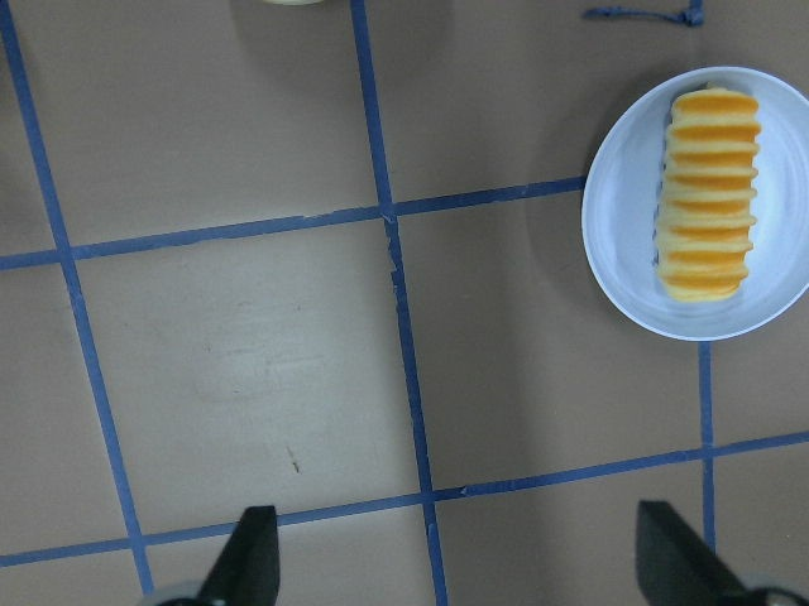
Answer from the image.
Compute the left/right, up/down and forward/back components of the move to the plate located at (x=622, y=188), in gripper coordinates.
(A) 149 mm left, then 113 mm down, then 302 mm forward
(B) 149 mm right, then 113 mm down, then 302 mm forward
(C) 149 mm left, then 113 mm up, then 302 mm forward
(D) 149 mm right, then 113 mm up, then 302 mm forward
D
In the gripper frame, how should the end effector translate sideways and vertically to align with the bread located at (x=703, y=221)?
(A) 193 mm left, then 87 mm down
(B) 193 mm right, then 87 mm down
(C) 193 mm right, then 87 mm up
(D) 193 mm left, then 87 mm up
C
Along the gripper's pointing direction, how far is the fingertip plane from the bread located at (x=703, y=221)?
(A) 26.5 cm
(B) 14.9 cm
A
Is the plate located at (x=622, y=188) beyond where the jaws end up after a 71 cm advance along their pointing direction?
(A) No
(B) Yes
A
